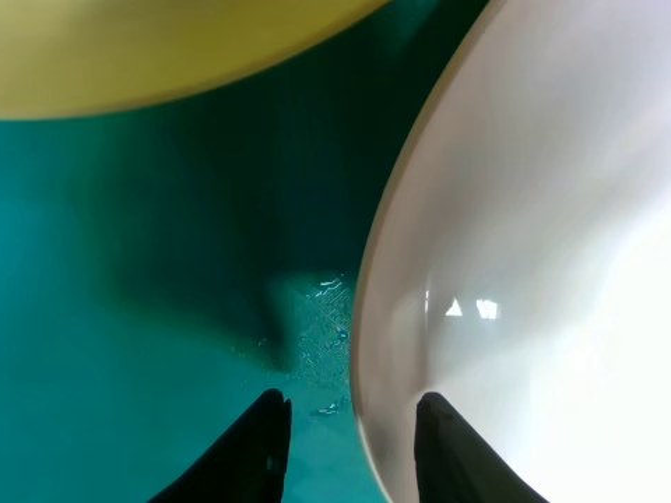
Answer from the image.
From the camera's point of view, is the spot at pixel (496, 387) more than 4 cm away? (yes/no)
yes
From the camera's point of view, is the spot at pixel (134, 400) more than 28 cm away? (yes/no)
no
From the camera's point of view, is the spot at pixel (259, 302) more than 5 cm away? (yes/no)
yes
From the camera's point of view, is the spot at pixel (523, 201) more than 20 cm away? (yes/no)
no
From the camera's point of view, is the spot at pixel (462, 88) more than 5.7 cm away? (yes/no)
yes
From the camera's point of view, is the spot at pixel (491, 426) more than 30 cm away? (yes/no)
no
